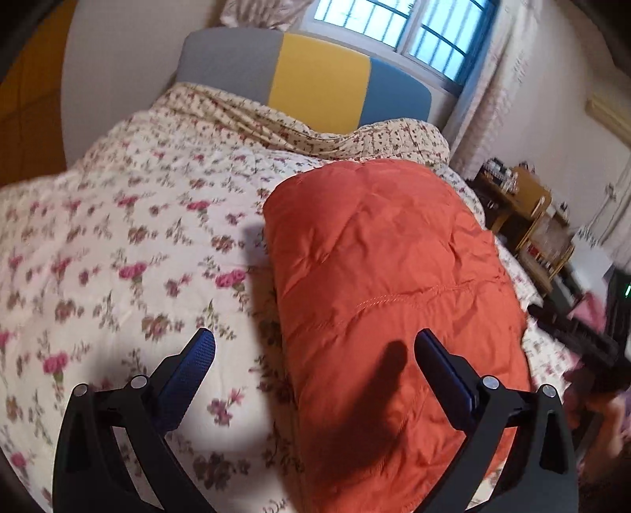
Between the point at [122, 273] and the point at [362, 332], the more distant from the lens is the point at [122, 273].
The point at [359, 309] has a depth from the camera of 13 centimetres.
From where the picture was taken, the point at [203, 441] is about 12 centimetres away.
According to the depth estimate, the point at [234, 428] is 14 centimetres from the camera.
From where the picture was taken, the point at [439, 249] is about 16 centimetres away.
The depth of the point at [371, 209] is 18 centimetres.
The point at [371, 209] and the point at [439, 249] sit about 6 centimetres from each other.
